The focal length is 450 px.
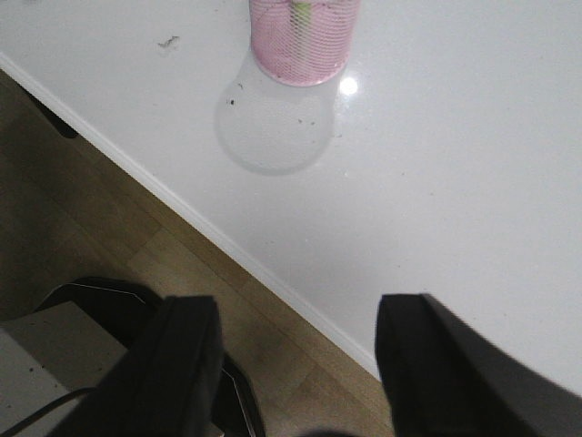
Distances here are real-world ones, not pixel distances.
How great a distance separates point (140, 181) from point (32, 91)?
11.7 centimetres

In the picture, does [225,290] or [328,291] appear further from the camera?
[225,290]

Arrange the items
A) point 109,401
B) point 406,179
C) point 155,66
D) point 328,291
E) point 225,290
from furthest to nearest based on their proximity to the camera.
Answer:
point 225,290 > point 155,66 > point 406,179 > point 328,291 > point 109,401

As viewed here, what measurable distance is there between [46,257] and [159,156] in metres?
0.919

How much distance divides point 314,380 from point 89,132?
2.762 ft

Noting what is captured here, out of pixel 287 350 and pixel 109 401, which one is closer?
pixel 109 401

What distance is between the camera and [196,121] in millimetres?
348

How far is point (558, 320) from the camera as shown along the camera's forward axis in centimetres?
31.0

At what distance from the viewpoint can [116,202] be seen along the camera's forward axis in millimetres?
1140

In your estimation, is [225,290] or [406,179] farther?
[225,290]

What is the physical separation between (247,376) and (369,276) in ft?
2.614

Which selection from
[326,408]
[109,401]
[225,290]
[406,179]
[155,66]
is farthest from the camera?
[225,290]

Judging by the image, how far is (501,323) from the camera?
0.309m

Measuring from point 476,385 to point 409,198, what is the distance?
26.6cm

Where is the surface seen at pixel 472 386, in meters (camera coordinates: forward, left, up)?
(0.078, -0.032, -0.031)

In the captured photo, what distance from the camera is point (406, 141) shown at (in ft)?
1.136

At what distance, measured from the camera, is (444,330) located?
92 millimetres

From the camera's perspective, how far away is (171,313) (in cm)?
9.9

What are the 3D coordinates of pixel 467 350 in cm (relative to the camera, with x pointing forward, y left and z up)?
(8.3, -3.3, -2.6)

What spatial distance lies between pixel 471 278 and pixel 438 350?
0.249 meters

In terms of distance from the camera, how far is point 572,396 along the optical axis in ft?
0.233

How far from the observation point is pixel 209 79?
35.8 cm

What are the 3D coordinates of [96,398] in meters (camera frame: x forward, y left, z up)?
(0.077, 0.033, -0.032)
